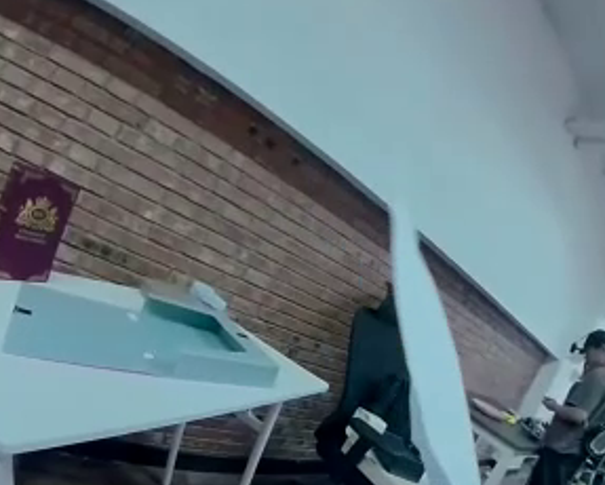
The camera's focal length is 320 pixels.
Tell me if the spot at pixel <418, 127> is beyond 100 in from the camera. no
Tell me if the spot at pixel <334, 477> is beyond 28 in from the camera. yes
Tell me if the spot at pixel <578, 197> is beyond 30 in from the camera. yes
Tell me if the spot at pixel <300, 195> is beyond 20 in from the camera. yes
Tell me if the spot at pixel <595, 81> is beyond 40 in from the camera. yes
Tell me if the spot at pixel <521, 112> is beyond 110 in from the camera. no
